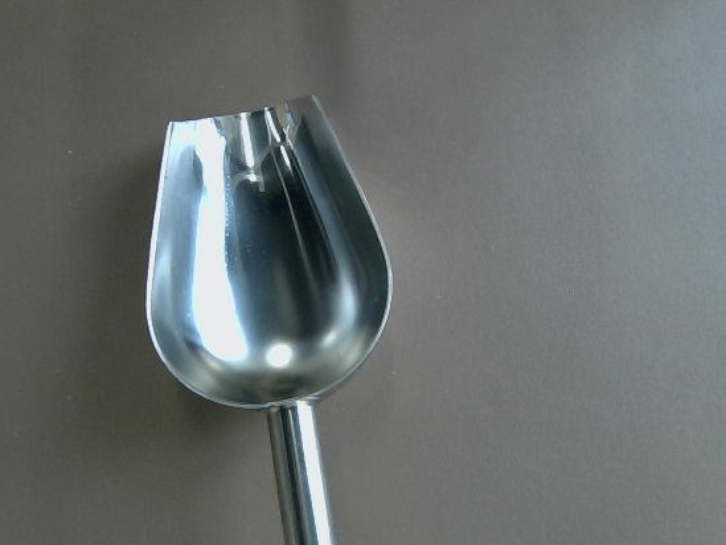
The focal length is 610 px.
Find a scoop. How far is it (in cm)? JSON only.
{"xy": [269, 281], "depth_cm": 25.7}
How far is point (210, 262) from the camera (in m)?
0.257
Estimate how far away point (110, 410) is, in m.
0.275
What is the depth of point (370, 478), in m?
0.263
